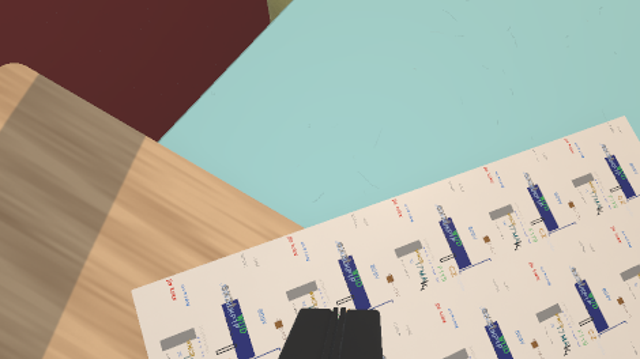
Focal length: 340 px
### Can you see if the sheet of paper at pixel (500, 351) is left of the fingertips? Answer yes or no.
no

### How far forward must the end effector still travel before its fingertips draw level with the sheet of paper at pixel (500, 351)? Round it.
4cm

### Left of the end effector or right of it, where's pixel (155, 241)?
left

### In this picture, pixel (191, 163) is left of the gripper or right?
left

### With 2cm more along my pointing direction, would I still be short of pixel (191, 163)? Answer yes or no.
yes

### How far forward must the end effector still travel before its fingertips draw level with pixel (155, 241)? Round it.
4cm

